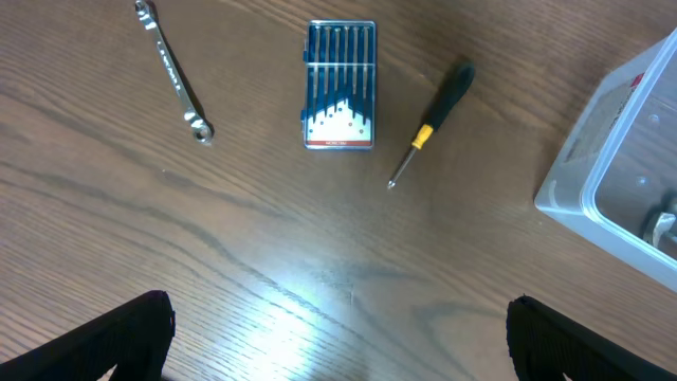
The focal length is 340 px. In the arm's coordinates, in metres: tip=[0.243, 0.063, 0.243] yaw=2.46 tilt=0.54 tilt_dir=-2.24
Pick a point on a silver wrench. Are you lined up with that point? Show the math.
Silver wrench: pixel (203, 132)
Spot straight below the gripper: (341, 243)
Error right in the picture ≈ -0.145 m
Error up in the picture ≈ 0.112 m
Picture right, in the arm's axes = (cos(yaw), sin(yaw)) = (cos(2.46), sin(2.46)) = (-0.777, 0.630)
Picture up, in the arm's axes = (-sin(yaw), cos(yaw)) = (-0.630, -0.777)
Move = error right × picture right + error up × picture up = -0.145 × (-0.777, 0.630) + 0.112 × (-0.630, -0.777) = (0.042, -0.178) m
New position = tip + move = (0.243, 0.063) + (0.042, -0.178) = (0.285, -0.115) m
Distance to move = √(0.042² + (-0.178)²) = 0.183 m
Lined up (within 0.02 m)? 0.183 ≥ 0.02, so no
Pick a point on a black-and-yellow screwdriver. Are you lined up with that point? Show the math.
Black-and-yellow screwdriver: pixel (457, 84)
Spot straight below the gripper: (341, 243)
Error right in the picture ≈ 0.118 m
Error up in the picture ≈ 0.165 m
Picture right, in the arm's axes = (cos(yaw), sin(yaw)) = (cos(2.46), sin(2.46)) = (-0.777, 0.630)
Picture up, in the arm's axes = (-sin(yaw), cos(yaw)) = (-0.630, -0.777)
Move = error right × picture right + error up × picture up = 0.118 × (-0.777, 0.630) + 0.165 × (-0.630, -0.777) = (-0.196, -0.054) m
New position = tip + move = (0.243, 0.063) + (-0.196, -0.054) = (0.047, 0.009) m
Distance to move = √((-0.196)² + (-0.054)²) = 0.203 m
Lined up (within 0.02 m)? 0.203 ≥ 0.02, so no
